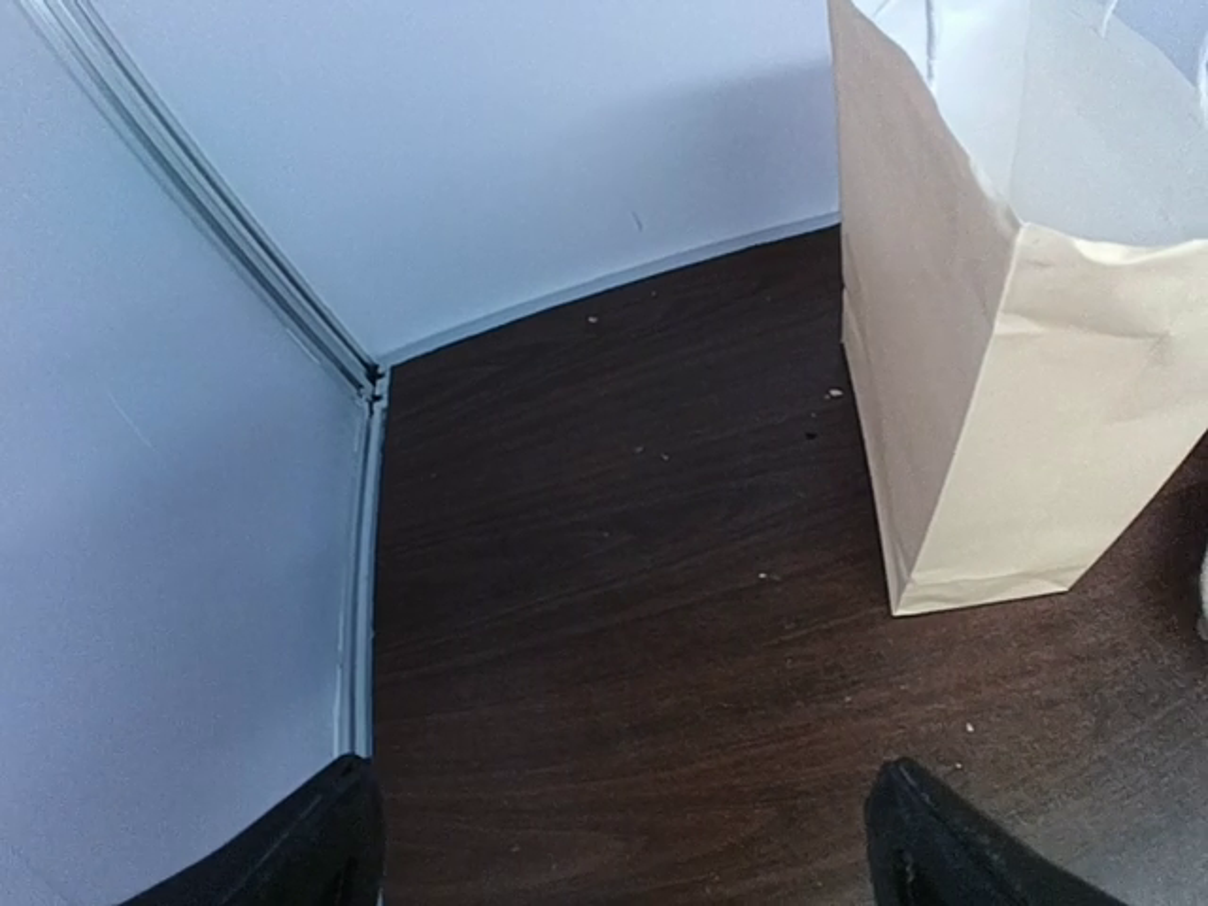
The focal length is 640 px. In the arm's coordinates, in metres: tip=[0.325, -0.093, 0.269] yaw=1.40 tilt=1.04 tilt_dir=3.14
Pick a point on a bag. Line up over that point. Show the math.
Bag: at (963, 397)
Where the gripper would land: (756, 830)
Offset right in the image ≈ 0.089 m
Offset up in the image ≈ 0.107 m
Image right, in the arm's axes = (cos(yaw), sin(yaw)) = (cos(1.40), sin(1.40)) = (0.170, 0.985)
Image up, in the arm's axes = (-sin(yaw), cos(yaw)) = (-0.985, 0.170)
Move = offset right × image right + offset up × image up = 0.089 × (0.170, 0.985) + 0.107 × (-0.985, 0.170) = (-0.090, 0.106) m
Target = tip + move = (0.325, -0.093) + (-0.090, 0.106) = (0.235, 0.013) m
Length of the move = √((-0.090)² + 0.106²) = 0.139 m
Already lined up (within 0.02 m)? 0.139 ≥ 0.02, so no
